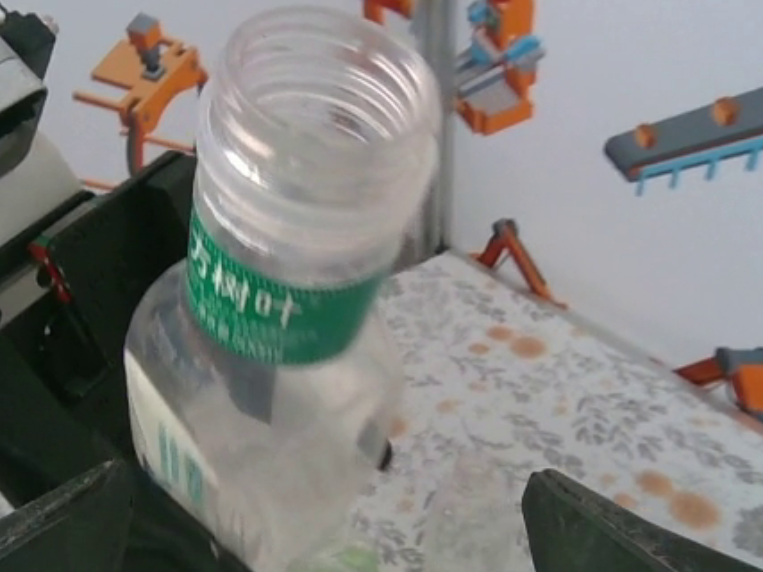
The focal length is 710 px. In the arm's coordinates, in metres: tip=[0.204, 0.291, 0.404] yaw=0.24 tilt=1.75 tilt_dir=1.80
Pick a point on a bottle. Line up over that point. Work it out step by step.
Bottle: pixel (276, 324)
Spot straight below the gripper: (324, 480)
Gap right in the picture ≈ -0.006 m
Gap up in the picture ≈ 0.007 m
Picture right, in the arm's axes = (cos(yaw), sin(yaw)) = (cos(0.24), sin(0.24)) = (0.971, 0.238)
Picture up, in the arm's axes = (-sin(yaw), cos(yaw)) = (-0.238, 0.971)
Move = gap right × picture right + gap up × picture up = -0.006 × (0.971, 0.238) + 0.007 × (-0.238, 0.971) = (-0.007, 0.005) m
Goal = tip + move = (0.204, 0.291) + (-0.007, 0.005) = (0.197, 0.296) m
Length of the move = √((-0.007)² + 0.005²) = 0.009 m
Lined up before the move (within 0.02 m)? 0.009 < 0.02, so yes
